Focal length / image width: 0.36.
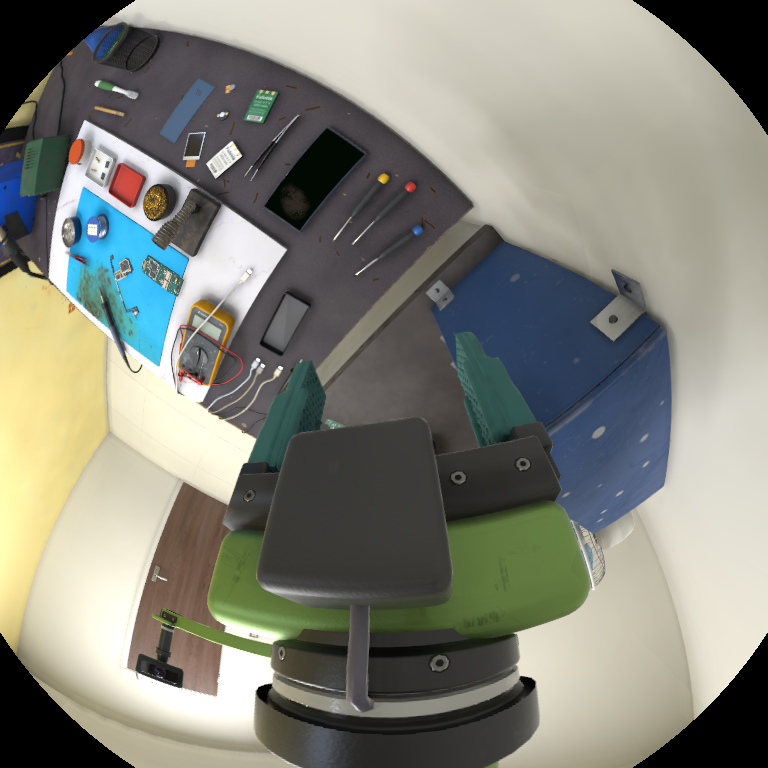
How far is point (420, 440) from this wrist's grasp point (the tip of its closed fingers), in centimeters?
10.9

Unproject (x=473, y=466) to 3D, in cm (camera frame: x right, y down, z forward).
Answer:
(2.3, 2.2, 6.7)

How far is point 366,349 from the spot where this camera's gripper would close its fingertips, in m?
0.308

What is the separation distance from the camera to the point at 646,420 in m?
0.158

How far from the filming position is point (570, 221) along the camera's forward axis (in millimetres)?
146

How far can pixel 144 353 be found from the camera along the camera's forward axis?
43.0 centimetres

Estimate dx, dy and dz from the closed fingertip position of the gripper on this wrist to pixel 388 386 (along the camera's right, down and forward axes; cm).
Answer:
(0.7, 1.5, 35.0)

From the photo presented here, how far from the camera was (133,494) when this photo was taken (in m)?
1.632

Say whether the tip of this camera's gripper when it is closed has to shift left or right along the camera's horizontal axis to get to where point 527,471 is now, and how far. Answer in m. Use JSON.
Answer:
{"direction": "right", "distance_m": 0.035}

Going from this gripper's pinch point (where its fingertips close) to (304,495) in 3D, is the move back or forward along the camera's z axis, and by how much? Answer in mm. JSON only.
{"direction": "back", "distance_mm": 113}

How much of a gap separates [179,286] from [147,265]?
85mm

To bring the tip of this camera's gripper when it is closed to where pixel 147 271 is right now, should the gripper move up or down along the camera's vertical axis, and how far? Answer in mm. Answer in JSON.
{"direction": "up", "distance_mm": 188}

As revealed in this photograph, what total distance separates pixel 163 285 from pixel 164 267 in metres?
0.033

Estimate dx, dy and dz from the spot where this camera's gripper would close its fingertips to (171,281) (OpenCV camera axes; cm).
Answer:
(-36.4, -16.5, 19.2)

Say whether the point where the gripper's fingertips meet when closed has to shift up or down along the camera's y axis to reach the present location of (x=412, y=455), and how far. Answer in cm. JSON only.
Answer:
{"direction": "down", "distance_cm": 2.3}

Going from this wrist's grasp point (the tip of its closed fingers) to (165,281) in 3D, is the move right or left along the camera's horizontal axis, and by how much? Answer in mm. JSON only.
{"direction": "left", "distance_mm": 377}

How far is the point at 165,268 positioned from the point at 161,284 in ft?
0.106

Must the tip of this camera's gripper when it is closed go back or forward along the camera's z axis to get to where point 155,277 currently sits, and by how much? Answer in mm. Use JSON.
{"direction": "forward", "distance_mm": 182}

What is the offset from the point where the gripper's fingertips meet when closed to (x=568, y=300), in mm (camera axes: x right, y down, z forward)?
(161, -63, 39)

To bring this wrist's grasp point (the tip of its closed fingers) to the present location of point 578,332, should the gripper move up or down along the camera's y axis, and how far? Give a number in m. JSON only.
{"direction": "up", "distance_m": 0.030}
